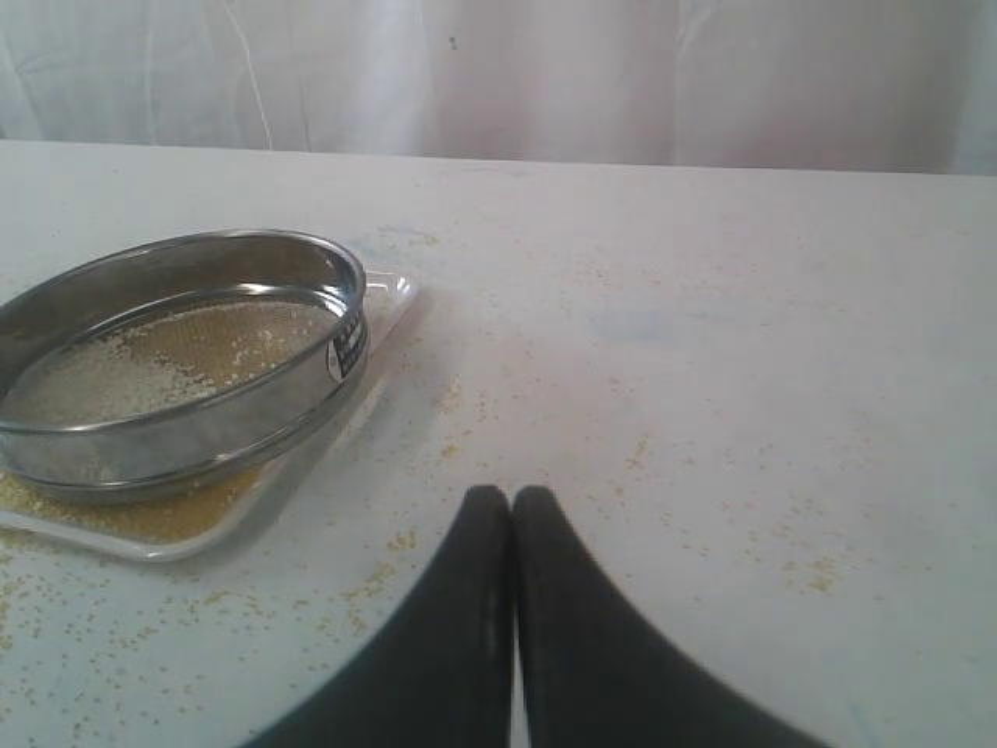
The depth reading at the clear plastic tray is 51.6 centimeters.
